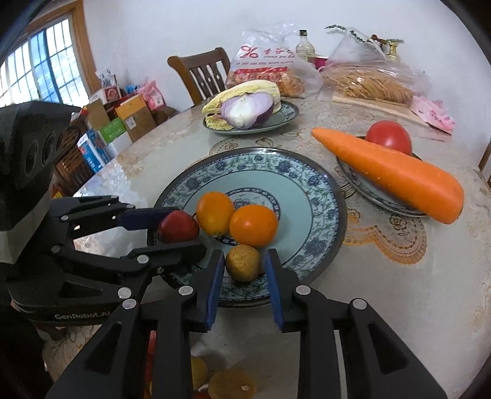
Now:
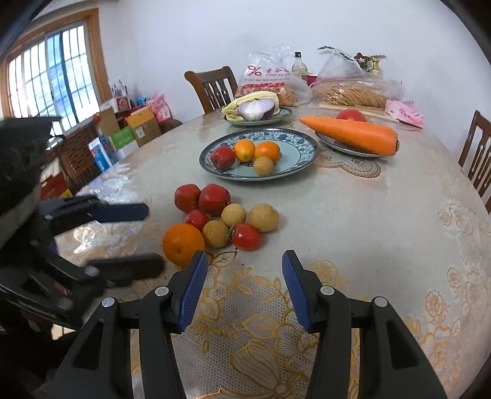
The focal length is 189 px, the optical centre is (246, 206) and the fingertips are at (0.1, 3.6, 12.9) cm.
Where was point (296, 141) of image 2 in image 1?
[306, 178]
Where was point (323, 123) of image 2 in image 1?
[350, 148]
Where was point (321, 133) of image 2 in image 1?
[346, 163]
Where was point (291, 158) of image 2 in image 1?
[297, 225]
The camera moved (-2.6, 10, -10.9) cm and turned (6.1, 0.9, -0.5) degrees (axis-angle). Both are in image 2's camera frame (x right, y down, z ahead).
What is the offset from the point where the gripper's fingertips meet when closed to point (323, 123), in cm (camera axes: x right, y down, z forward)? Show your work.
Match in image 1: (350, 148)
Lens distortion: too large to triangulate
Estimated depth ≈ 27.2 cm
Right of the camera ≈ 12.8 cm
Down from the camera ≈ -13.6 cm
From the fingertips = (right, down, depth) - fingertips = (12.8, -13.6, 27.2) - (0.1, 3.6, 12.9) = (12.7, -17.2, 14.3) cm
Is that point where the fingertips would close? no
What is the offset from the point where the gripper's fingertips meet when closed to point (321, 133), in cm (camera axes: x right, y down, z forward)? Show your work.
Match in image 1: (346, 163)
Lens distortion: too large to triangulate
Estimated depth ≈ 29.2 cm
Right of the camera ≈ 13.0 cm
Down from the camera ≈ -12.5 cm
From the fingertips = (right, down, depth) - fingertips = (13.0, -12.5, 29.2) - (0.1, 3.6, 12.9) = (12.9, -16.1, 16.3) cm
Is that point where the fingertips would close? no
